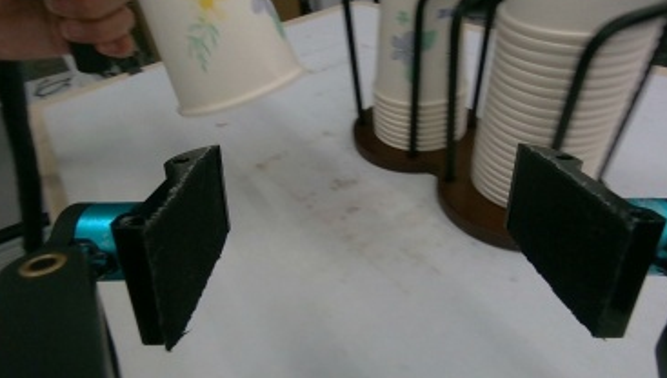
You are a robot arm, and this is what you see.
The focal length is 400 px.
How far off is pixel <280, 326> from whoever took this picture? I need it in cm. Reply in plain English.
The distance from the camera to pixel <280, 326> is 20.9 cm.
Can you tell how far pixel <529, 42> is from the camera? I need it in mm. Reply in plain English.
From the lens, pixel <529, 42> is about 184 mm away.
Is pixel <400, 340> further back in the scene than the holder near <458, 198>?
no
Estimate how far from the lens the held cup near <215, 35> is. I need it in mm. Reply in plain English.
The held cup near <215, 35> sits 175 mm from the camera.
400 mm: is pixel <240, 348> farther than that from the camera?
no
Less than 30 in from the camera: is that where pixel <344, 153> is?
yes
